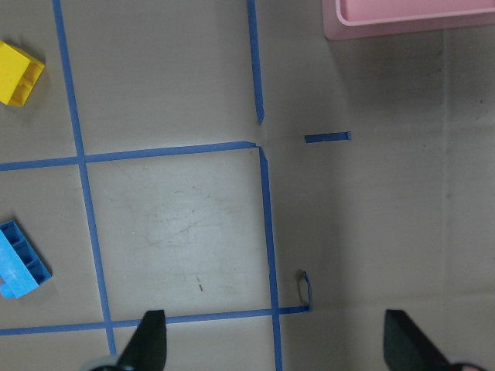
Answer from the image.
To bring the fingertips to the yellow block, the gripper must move 28.7cm left, 16.6cm up and 28.5cm forward.
